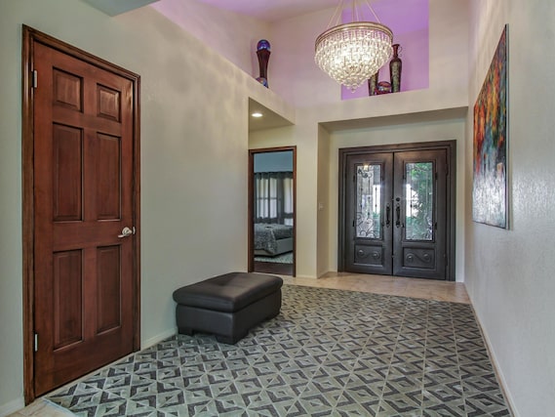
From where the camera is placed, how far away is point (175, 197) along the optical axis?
297 centimetres

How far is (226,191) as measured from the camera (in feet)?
12.3

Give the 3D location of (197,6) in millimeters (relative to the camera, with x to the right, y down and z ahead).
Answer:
(-1025, -2577, 4270)

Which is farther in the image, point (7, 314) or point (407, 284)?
point (407, 284)

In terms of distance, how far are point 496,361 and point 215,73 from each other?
3477 millimetres

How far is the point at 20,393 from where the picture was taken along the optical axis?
182 cm

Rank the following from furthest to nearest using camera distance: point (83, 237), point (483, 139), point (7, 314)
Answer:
1. point (483, 139)
2. point (83, 237)
3. point (7, 314)

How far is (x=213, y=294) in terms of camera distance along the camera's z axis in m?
2.76

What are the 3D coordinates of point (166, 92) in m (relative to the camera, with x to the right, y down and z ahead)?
(-0.96, -1.00, 2.88)

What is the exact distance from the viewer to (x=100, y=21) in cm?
230

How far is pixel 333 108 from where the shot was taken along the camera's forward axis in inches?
205

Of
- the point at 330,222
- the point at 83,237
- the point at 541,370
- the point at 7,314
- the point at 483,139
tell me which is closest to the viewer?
the point at 541,370

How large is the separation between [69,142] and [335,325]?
2.69 m

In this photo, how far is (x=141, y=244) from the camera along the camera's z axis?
2.61 m

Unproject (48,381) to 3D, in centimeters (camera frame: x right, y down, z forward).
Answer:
(-136, 103, 195)

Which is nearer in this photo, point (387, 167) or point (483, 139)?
point (483, 139)

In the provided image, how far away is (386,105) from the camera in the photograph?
193 inches

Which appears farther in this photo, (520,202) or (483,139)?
(483,139)

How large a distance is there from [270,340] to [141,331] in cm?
105

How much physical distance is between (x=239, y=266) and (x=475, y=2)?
394 centimetres

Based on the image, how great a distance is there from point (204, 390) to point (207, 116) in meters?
2.45

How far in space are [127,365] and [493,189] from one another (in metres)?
2.91

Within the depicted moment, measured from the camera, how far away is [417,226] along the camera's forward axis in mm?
5561
